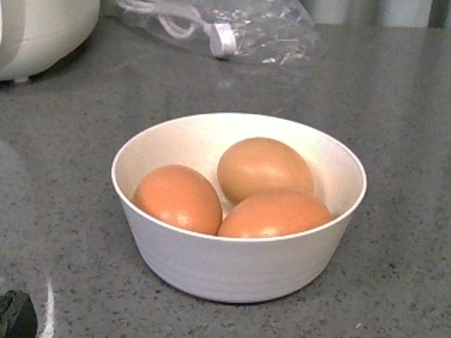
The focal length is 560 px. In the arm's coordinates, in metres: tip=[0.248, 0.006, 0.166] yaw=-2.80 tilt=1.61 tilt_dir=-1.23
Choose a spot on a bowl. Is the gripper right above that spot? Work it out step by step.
Bowl: pixel (216, 268)
Going straight down, the gripper lands: below the image
Offset right in the image ≈ -0.006 m
Offset up in the image ≈ 0.111 m
Image right, in the arm's axes = (cos(yaw), sin(yaw)) = (cos(-2.80), sin(-2.80)) = (-0.942, -0.335)
Image up, in the arm's axes = (-sin(yaw), cos(yaw)) = (0.335, -0.942)
Move = offset right × image right + offset up × image up = -0.006 × (-0.942, -0.335) + 0.111 × (0.335, -0.942) = (0.043, -0.103) m
Goal = tip + move = (0.248, 0.006) + (0.043, -0.103) = (0.291, -0.097) m
Length of the move = √(0.043² + (-0.103)²) = 0.112 m
Lined up (within 0.02 m)? 0.112 ≥ 0.02, so no
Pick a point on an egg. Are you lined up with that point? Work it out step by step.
Egg: pixel (172, 193)
Going straight down, the gripper lands: below the image
Offset right in the image ≈ -0.025 m
Offset up in the image ≈ 0.147 m
Image right, in the arm's axes = (cos(yaw), sin(yaw)) = (cos(-2.80), sin(-2.80)) = (-0.942, -0.335)
Image up, in the arm's axes = (-sin(yaw), cos(yaw)) = (0.335, -0.942)
Move = offset right × image right + offset up × image up = -0.025 × (-0.942, -0.335) + 0.147 × (0.335, -0.942) = (0.073, -0.130) m
Goal = tip + move = (0.248, 0.006) + (0.073, -0.130) = (0.321, -0.124) m
Length of the move = √(0.073² + (-0.130)²) = 0.149 m
Lined up (within 0.02 m)? 0.149 ≥ 0.02, so no
